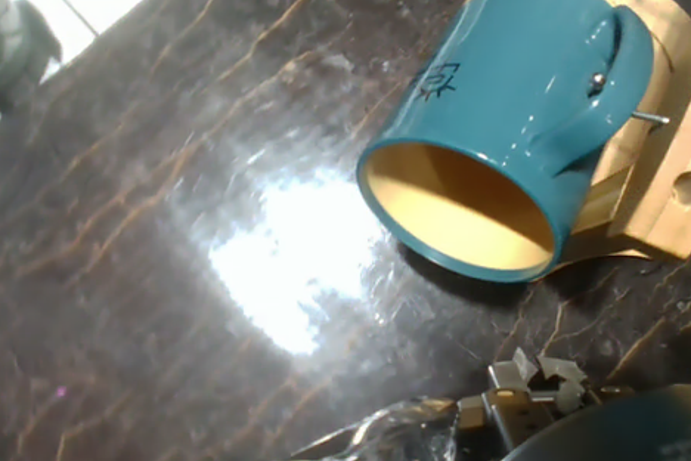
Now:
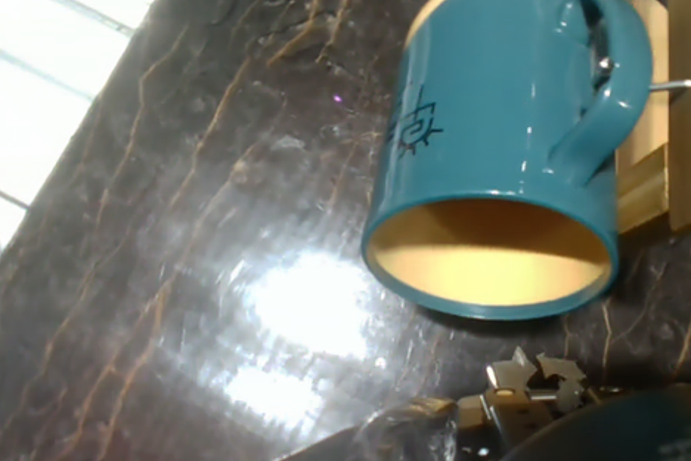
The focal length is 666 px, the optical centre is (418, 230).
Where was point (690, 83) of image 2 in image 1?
[666, 120]
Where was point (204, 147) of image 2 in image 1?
[266, 38]
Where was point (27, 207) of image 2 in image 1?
[95, 34]
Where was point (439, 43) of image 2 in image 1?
[485, 16]
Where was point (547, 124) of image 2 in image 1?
[545, 116]
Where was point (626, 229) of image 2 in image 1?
[579, 230]
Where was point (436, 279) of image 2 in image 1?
[410, 216]
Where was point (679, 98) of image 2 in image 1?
[655, 130]
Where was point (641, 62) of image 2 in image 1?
[634, 89]
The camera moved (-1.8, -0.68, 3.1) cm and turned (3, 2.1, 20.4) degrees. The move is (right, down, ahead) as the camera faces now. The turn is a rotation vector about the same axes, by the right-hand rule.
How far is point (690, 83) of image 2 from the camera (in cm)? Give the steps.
Match in image 1: (666, 120)
Lens distortion: small
Corrected for the turn = (666, 120) rotated by (-3, -2.1, -20.4) degrees = (590, 83)
Shift in x = 590 - 690 = -100 px
Pixels from centre = 590 - 418 = 172 px
Depth = (focal length · move right - pixels from centre · move ahead) / shift = (666 · (-1.8) - 172 · 3.1) / (-100) = (-1198.8 - 533.2) / (-100) = -1732 / (-100) = 17.3 cm
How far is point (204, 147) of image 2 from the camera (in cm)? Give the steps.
Match in image 1: (266, 38)
Lens distortion: small
Corrected for the turn = (266, 38) rotated by (-3, -2.1, -20.4) degrees = (191, 142)
Shift in x = 191 - 204 = -13 px
Pixels from centre = 191 - 418 = -227 px
Depth = (focal length · move right - pixels from centre · move ahead) / shift = (666 · (-1.8) - (-227) · 3.1) / (-13) = (-1198.8 - (-703.7)) / (-13) = -495.1 / (-13) = 38.1 cm
